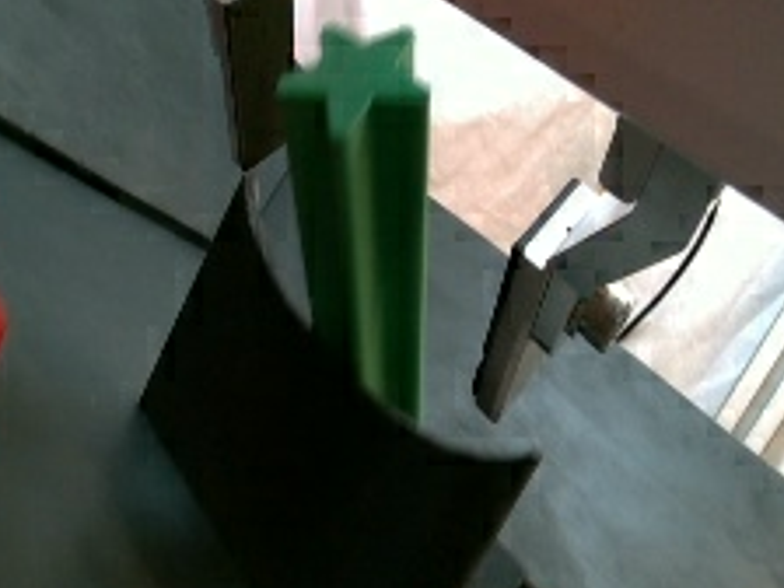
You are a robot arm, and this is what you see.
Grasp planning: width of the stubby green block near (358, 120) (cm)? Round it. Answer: Somewhere near 3 centimeters.
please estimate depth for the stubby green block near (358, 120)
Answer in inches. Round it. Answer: Maybe 5 inches.
